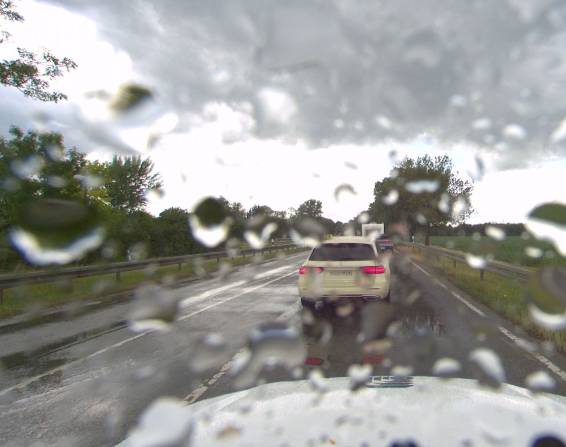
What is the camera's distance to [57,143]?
31.2 metres

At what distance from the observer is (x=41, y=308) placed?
10.2m

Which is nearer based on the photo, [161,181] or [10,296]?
[10,296]

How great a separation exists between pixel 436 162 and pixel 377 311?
43343 millimetres

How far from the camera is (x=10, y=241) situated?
99.1ft

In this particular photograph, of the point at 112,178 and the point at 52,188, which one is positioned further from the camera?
the point at 112,178

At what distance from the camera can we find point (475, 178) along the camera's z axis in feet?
132

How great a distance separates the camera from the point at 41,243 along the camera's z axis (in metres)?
32.3

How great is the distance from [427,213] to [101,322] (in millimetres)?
41371

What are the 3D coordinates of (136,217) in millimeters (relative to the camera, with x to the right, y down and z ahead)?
(-15991, -599, 50642)

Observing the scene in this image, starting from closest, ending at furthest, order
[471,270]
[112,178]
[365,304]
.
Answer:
[365,304]
[471,270]
[112,178]

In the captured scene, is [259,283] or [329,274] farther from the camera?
[259,283]

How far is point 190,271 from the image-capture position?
57.6ft

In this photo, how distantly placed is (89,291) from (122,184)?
41.3m

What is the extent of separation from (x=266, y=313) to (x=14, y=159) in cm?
2750

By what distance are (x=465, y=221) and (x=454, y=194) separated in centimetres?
392

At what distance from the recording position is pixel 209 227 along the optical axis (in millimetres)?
48229

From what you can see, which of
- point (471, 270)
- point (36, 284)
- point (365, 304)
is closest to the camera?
point (365, 304)

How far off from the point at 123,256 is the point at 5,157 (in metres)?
11.3

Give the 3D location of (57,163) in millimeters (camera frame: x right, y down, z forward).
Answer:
(-14468, -3959, 30768)

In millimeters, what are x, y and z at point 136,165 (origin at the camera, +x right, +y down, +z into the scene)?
(-15946, -6615, 50569)

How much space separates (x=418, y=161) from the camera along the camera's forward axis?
43.8m

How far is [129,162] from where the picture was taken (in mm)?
51200
